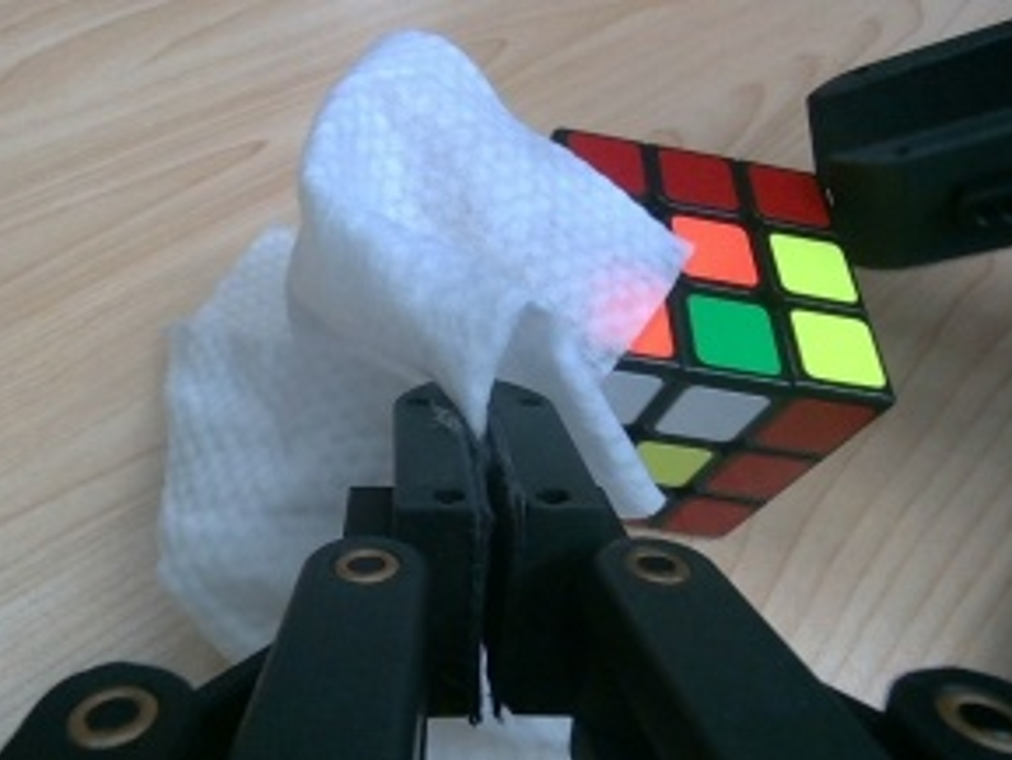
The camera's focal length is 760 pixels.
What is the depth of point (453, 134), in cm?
10.5
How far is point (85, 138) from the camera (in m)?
0.204
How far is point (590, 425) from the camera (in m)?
0.099
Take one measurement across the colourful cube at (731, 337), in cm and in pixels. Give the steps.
True span: about 6.8 cm
Endpoints: (671, 149), (781, 489)
Apparent span = sqrt((781 - 671)^2 + (489 - 149)^2) = 357 px
